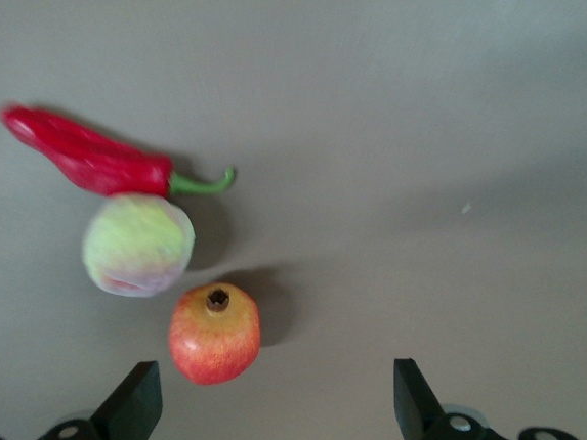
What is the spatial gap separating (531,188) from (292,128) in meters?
0.193

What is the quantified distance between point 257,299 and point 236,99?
0.555 feet

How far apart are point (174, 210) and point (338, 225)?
0.129 m

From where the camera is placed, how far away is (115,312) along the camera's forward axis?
36.7 centimetres

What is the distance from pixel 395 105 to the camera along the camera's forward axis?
0.968 feet

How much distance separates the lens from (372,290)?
34.0cm

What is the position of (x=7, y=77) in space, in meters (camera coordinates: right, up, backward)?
(-0.221, 0.110, -0.310)

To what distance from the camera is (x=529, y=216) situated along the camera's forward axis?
31.1cm

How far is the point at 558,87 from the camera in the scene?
282 millimetres

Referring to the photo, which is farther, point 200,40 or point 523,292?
point 523,292

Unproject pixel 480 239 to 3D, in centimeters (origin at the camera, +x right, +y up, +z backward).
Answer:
(15.4, -1.6, -32.0)

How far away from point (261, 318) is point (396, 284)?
0.123 meters

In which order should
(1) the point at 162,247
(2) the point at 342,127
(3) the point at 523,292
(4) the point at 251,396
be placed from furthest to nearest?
(4) the point at 251,396, (3) the point at 523,292, (2) the point at 342,127, (1) the point at 162,247

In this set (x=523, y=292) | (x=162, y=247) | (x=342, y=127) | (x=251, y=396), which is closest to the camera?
(x=162, y=247)

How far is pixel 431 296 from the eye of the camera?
33.8 cm

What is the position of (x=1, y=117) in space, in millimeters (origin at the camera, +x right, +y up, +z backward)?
(-218, 77, -299)

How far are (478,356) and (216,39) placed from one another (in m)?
0.345

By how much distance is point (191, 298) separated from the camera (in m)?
0.297

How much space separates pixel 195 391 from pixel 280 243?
17.9 centimetres

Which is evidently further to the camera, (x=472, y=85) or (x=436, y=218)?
(x=436, y=218)

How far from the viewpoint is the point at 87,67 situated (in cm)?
30.3

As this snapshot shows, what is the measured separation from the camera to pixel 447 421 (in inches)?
4.11

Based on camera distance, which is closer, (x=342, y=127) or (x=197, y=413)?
(x=342, y=127)
